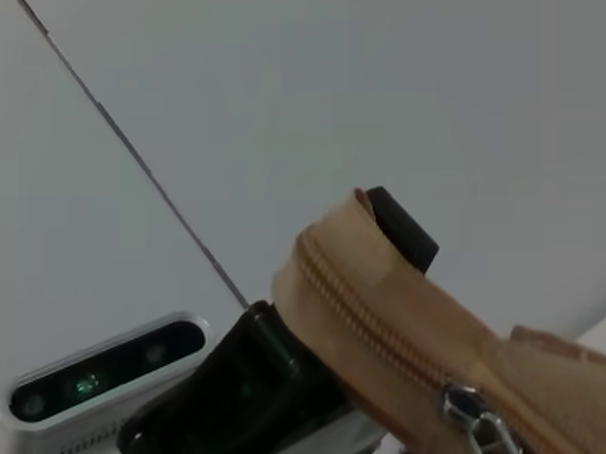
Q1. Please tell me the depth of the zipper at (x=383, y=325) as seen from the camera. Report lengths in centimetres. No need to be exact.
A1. 20 cm or so.

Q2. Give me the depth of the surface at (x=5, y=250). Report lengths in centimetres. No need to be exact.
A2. About 75 cm.

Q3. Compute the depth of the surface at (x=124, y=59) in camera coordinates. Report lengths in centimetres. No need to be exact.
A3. Somewhere near 74 cm.

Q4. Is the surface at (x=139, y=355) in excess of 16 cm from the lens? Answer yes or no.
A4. yes

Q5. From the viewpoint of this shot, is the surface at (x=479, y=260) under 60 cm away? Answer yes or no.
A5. no

